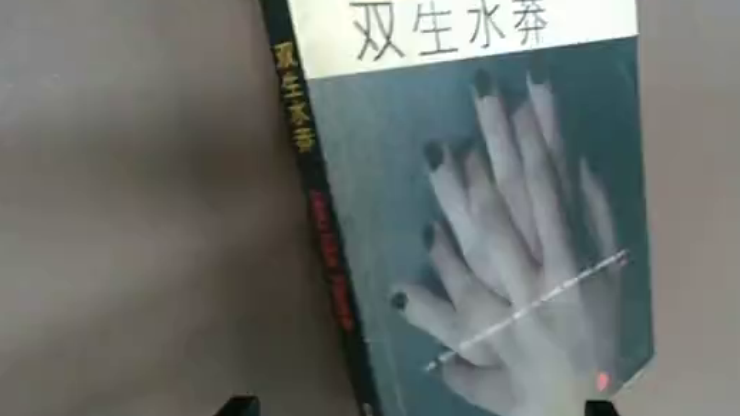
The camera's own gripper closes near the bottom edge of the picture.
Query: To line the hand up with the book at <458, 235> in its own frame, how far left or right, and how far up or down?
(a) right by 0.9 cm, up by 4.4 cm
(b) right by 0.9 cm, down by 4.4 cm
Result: a
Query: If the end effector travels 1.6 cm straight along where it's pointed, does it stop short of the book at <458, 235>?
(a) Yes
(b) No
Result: a
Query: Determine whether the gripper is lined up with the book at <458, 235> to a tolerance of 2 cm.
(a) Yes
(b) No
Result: b
